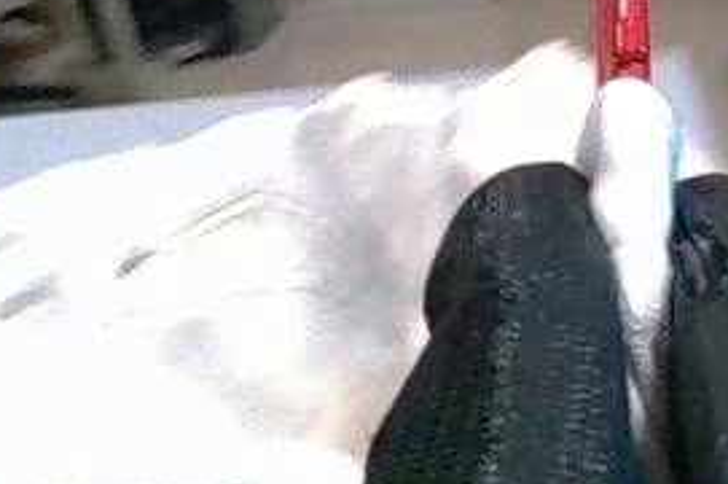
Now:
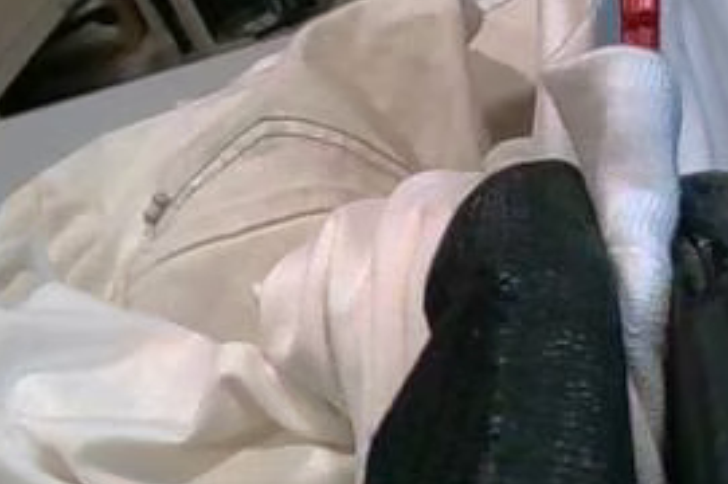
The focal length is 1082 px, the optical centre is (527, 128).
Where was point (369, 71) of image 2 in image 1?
[355, 163]
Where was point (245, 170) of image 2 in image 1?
[231, 238]
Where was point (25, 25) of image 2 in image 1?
out of view
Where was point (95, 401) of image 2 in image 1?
[89, 455]
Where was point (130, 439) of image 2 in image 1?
out of view
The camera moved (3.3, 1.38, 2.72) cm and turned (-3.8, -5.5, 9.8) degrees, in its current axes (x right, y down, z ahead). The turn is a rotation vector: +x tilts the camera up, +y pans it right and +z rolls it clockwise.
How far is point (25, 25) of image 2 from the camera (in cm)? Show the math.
Match in image 1: out of view, so can't triangulate
Depth ≈ 116.2 cm
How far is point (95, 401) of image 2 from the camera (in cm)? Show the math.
Match in image 1: (89, 455)
Lens distortion: small
Without the rotation = (89, 455) rotated by (3.8, 5.5, -9.8) degrees = (264, 427)
Parallax in x = 264 - 95 = 169 px
Pixels from centre = 264 - 527 = -263 px
Depth = (focal length × move right - pixels from centre × move ahead) / parallax = (1082 × 3.3 - (-263) × 2.72) / 169 = (3570.6 - (-715.36)) / 169 = 4285.96 / 169 = 25.4 cm
